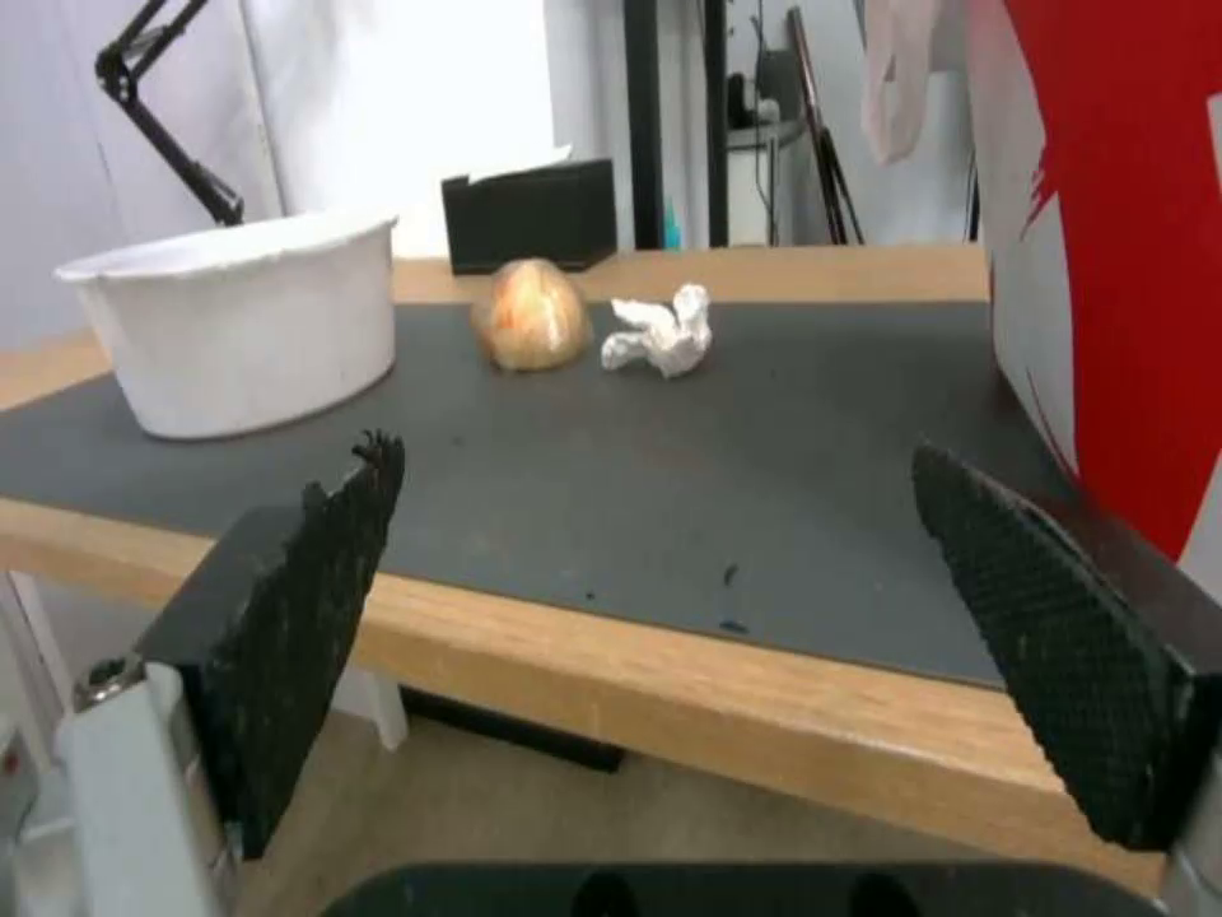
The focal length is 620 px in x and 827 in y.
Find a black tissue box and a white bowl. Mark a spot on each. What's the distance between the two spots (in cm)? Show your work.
Black tissue box: at (554, 212), depth: about 82.3 cm
White bowl: at (239, 329), depth: about 40.2 cm
Difference in the image plane: about 24.6 cm
Depth difference = 82.3 - 40.2 = 42.1 cm
Total distance = sqrt(difference in the image plane^2 + depth difference^2) = sqrt(24.6^2 + 42.1^2) = 48.8 cm
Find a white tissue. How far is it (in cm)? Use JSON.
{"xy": [668, 339], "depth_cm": 42.8}
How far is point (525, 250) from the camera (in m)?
0.850
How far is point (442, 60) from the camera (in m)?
0.942
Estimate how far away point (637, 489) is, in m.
0.328
